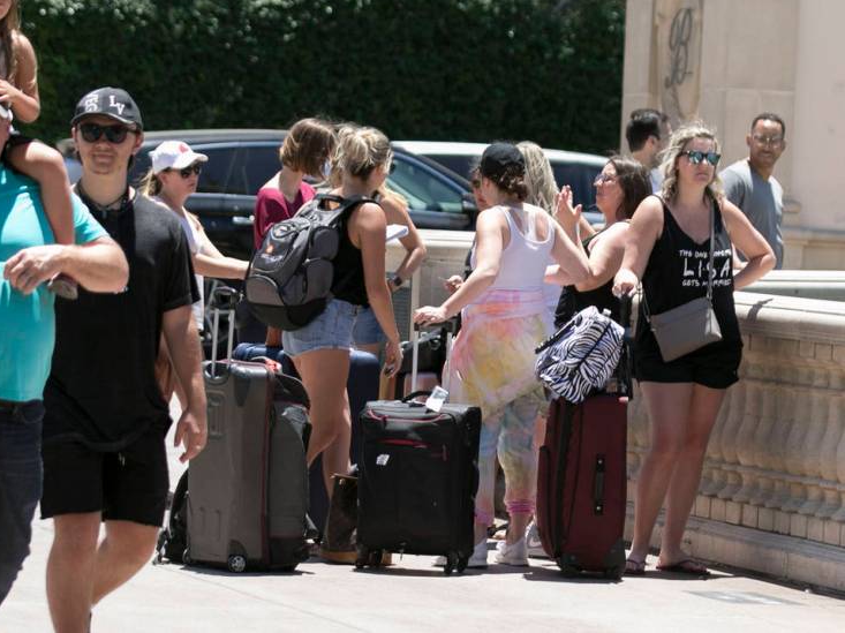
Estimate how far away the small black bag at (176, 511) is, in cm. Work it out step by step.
Edge pixels: (183, 472), (181, 563)
Actual size ≈ 35.0 cm
Apparent size = √((183 − 181)² + (563 − 472)²) = 91 px
Focal length ≈ 4370 px
Depth = focal length × actual size / apparent size = 4370 × 35.0 / 91 = 1680.8 cm
